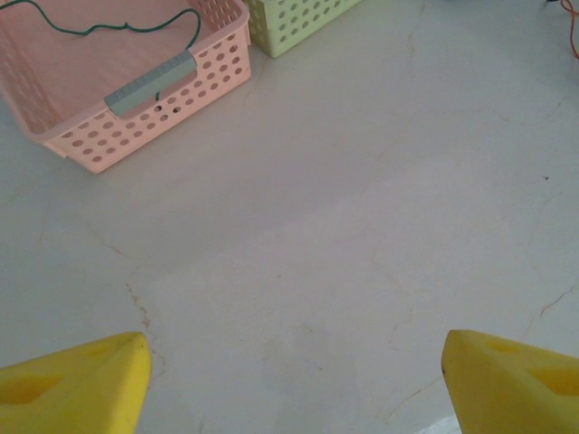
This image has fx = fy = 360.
(1) Compute the position of the grey handle relative to the camera in mm. Axis convention: x right, y up, z backward.
Solution: (-132, 92, -280)
